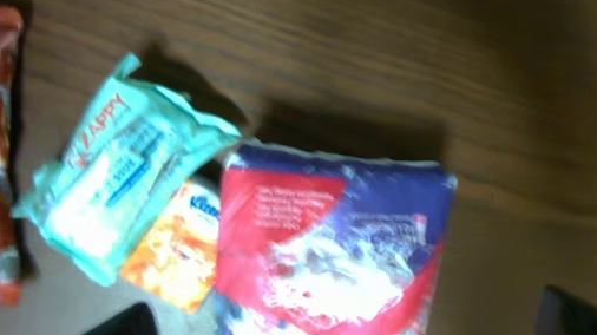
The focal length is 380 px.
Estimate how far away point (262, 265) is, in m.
0.192
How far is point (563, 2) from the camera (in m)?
0.269
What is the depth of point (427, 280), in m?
0.223
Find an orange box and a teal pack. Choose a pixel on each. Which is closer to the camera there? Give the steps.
Orange box: at (169, 265), depth ≈ 22.7 cm
Teal pack: at (145, 139), depth ≈ 20.5 cm
Compare the depths: 20.5 < 22.7
Answer: teal pack
